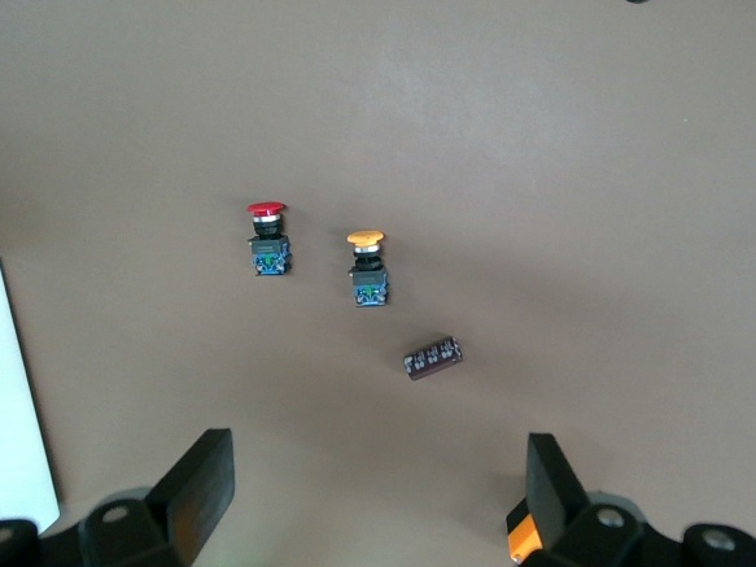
Operator: Measure the sideways offset of the red-capped button from the jaws. Answer in inches. Tell me briefly.
Robot: Roughly 6.0 in left.
Operator: remaining fingertip advance to the red-capped button? Answer in inches. Tell me briefly.
Robot: About 15.1 in.
Operator: In the wrist camera's image, what's the vertical gap between the red-capped button and the gripper's pointing direction? Answer in inches. Tell me briefly.
Robot: Estimate: 2.9 in up.
